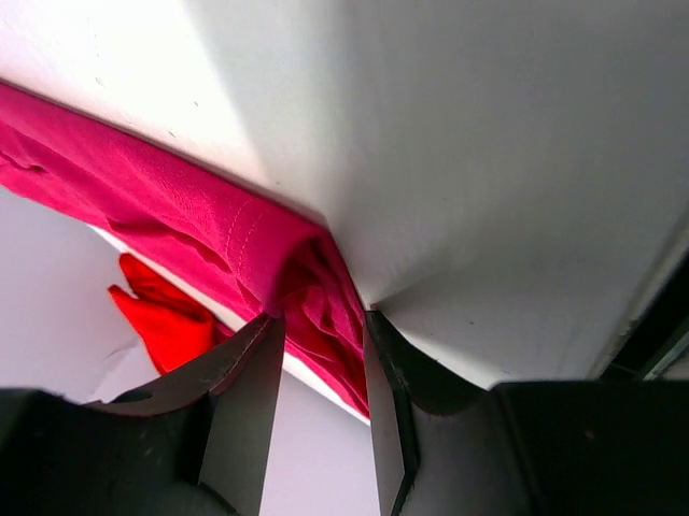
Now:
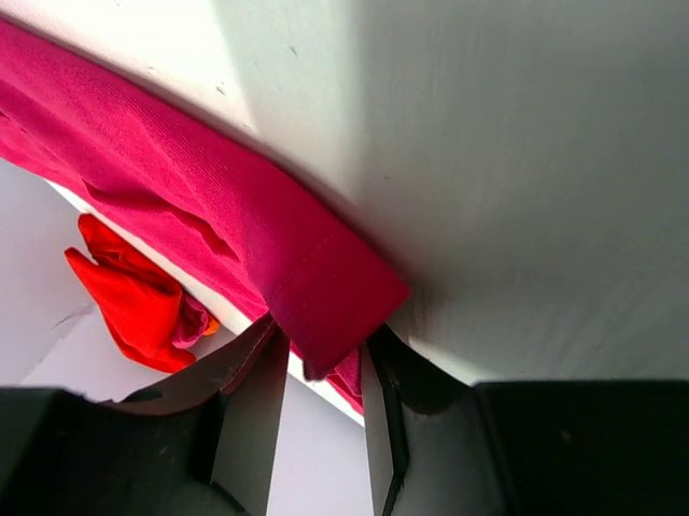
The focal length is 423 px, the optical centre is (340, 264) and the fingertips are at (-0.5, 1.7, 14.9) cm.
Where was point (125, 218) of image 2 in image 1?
[141, 245]
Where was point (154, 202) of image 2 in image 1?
[159, 228]
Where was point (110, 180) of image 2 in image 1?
[125, 213]
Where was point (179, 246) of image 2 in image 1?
[182, 264]
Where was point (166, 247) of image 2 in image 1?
[173, 266]
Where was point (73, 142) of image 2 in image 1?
[93, 185]
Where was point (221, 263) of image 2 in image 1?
[218, 276]
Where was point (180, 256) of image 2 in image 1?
[186, 273]
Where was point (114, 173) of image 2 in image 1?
[127, 208]
